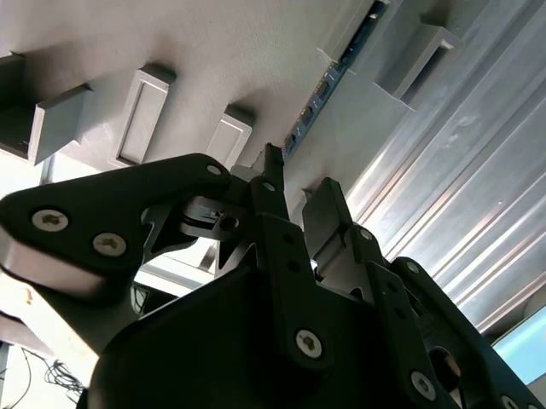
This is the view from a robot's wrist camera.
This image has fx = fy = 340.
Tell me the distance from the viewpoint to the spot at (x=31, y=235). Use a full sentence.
The depth at the spot at (x=31, y=235) is 2.5 inches.
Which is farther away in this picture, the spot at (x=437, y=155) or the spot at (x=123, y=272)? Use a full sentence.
Comparing how far the spot at (x=437, y=155) and the spot at (x=123, y=272) are from the camera, the farther is the spot at (x=437, y=155).
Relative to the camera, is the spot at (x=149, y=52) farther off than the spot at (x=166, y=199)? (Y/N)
Y
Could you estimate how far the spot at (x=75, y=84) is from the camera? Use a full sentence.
The depth at the spot at (x=75, y=84) is 7.1 inches.
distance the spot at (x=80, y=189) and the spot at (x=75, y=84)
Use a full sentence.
The distance of the spot at (x=80, y=189) from the spot at (x=75, y=84) is about 5.2 inches.
